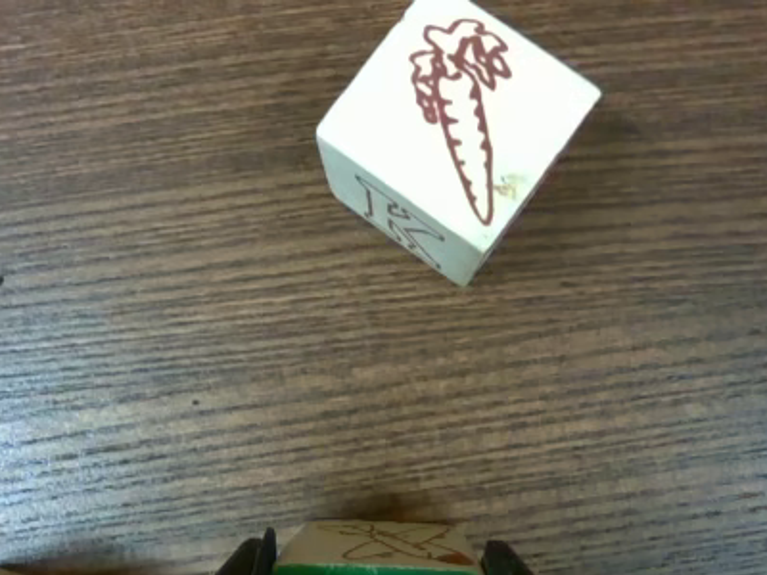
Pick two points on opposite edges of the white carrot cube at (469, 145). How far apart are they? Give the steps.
Actual size ≈ 3.2 cm
Endpoints: (360, 67), (533, 191)
Size in pixels = √((533 − 360)² + (191 − 67)²) = 213 px
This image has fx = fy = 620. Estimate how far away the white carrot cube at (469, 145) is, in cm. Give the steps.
Distance from the camera = focal length × actual size ÷ size in pixels = 620 × 3.2 ÷ 213 = 9.3 cm
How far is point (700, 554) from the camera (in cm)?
11.4
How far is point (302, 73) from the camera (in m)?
0.12
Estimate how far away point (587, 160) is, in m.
0.12
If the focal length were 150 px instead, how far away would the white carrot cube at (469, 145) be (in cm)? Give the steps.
Distance from the camera = focal length × actual size ÷ size in pixels = 150 × 3.2 ÷ 213 = 2.3 cm
